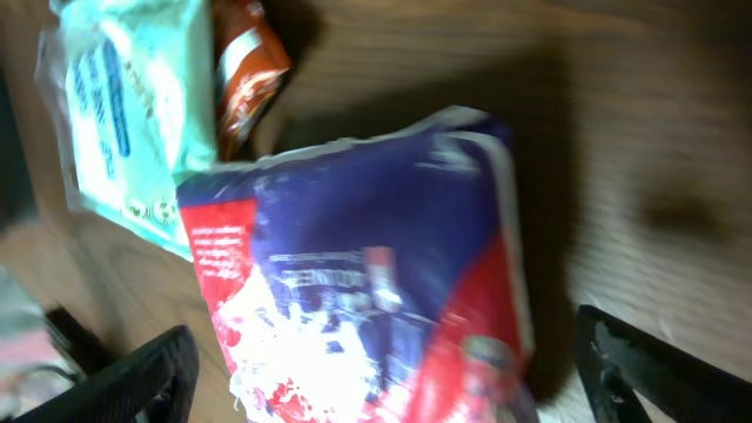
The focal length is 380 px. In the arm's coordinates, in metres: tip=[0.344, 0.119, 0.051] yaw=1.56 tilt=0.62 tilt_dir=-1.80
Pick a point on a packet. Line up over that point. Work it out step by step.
Packet: at (354, 239)
Going straight down, the gripper lands at: (391, 331)
Error right in the picture ≈ -0.013 m
Error up in the picture ≈ 0.024 m
Picture right, in the arm's axes = (cos(yaw), sin(yaw)) = (cos(1.56), sin(1.56)) = (0.011, 1.000)
Picture up, in the arm's axes = (-sin(yaw), cos(yaw)) = (-1.000, 0.011)
Move = error right × picture right + error up × picture up = -0.013 × (0.011, 1.000) + 0.024 × (-1.000, 0.011) = (-0.024, -0.013) m
New position = tip + move = (0.344, 0.119) + (-0.024, -0.013) = (0.320, 0.106) m
Distance to move = √((-0.024)² + (-0.013)²) = 0.027 m
Lined up before the move (within 0.02 m)? 0.027 ≥ 0.02, so no
